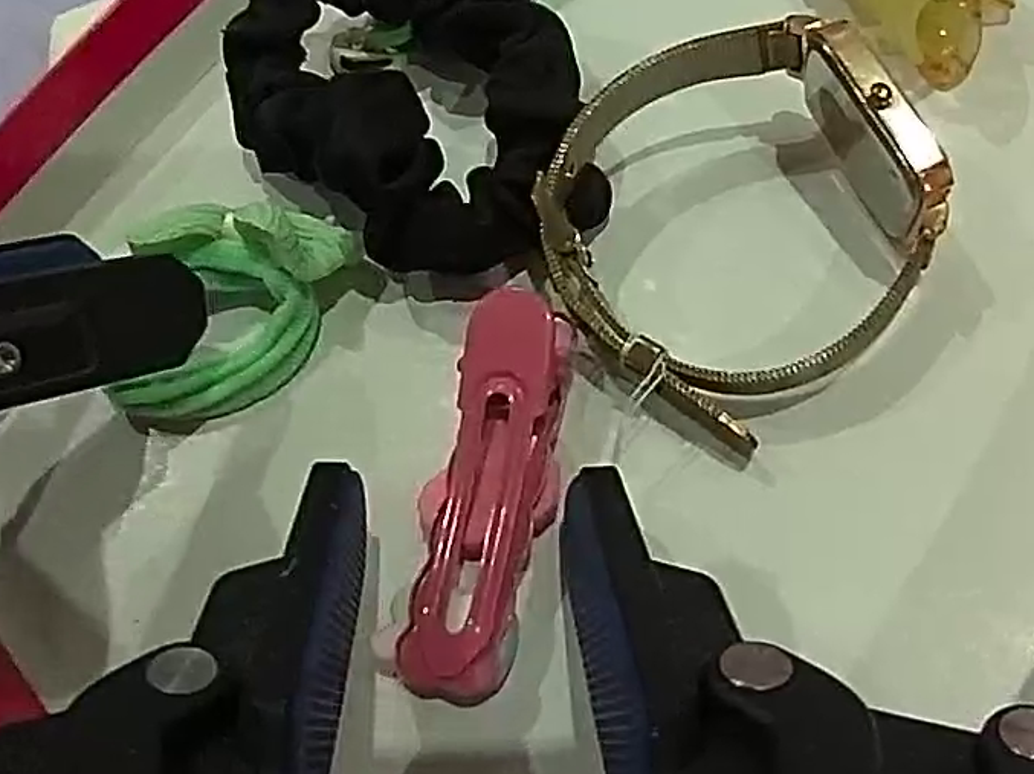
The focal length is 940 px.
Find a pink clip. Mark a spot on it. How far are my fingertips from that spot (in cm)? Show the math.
Where the fingertips would meet: at (459, 509), depth ≈ 12.9 cm
Pink clip: at (495, 495), depth ≈ 12.8 cm
Ahead = object depth - fingertip depth = 12.8 - 12.9 = -0.1 cm
Right of the fingertips ≈ 0.5 cm
Down from the fingertips ≈ -0.3 cm
Total distance = √(ahead² + right² + down²) = √((-0.1)² + 0.5² + (-0.3)²) = 0.6 cm
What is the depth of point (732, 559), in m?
0.12
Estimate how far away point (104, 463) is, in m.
0.17
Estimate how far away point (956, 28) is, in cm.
14.4
